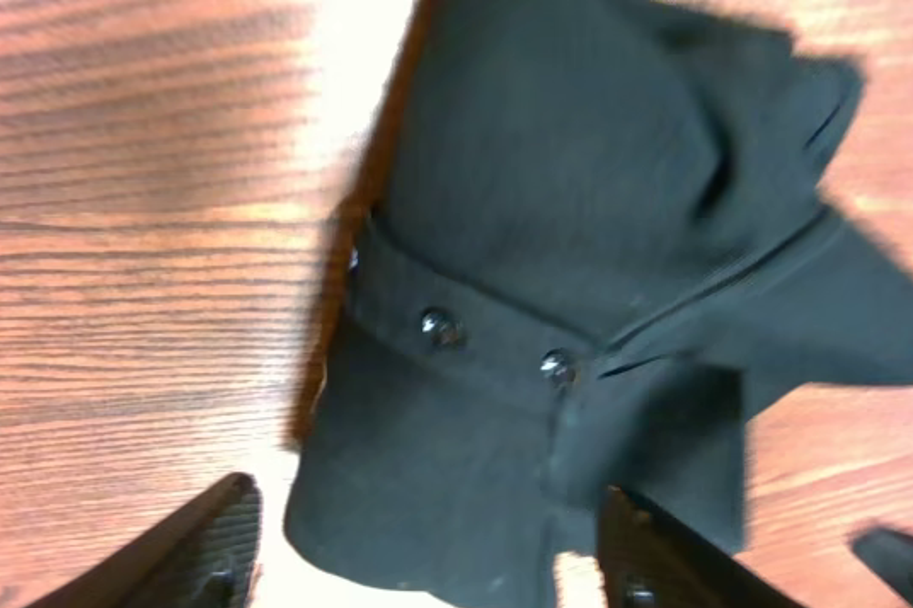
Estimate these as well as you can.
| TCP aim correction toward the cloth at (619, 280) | 5.6cm to the right / 0.7cm up |
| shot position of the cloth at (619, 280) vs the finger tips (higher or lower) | higher |
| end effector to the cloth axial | 8.1cm |
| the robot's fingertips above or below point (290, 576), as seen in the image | above |
